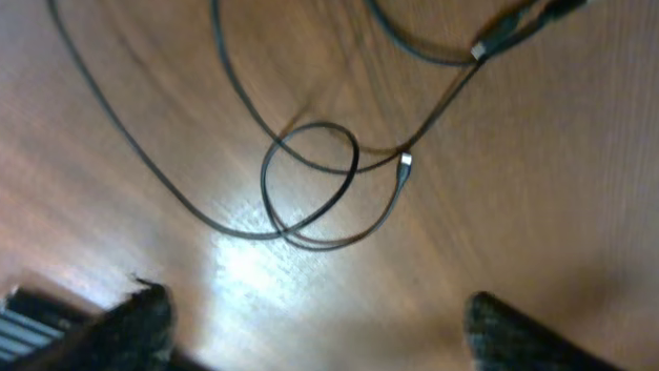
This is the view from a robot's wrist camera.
Can you tell me which is farther away, point (x=443, y=36) or point (x=312, y=238)?
1) point (x=312, y=238)
2) point (x=443, y=36)
-> 1) point (x=312, y=238)
In terms of distance from the camera, does point (x=218, y=201) exceed point (x=178, y=83)?
1) Yes
2) No
-> 1) Yes
How far back from the lens is point (x=493, y=358)?
1) 86 millimetres
2) 50 millimetres
-> 1) 86 millimetres
Camera distance of point (x=376, y=173)?
1) 278 millimetres
2) 1999 millimetres
3) 1035 millimetres
4) 536 millimetres
-> 1) 278 millimetres
Can you measure point (x=376, y=173) to point (x=160, y=207)?
1) 122 millimetres
2) 171 millimetres
-> 2) 171 millimetres
Give me the depth of point (x=160, y=207).
1) 149 millimetres
2) 261 millimetres
-> 2) 261 millimetres
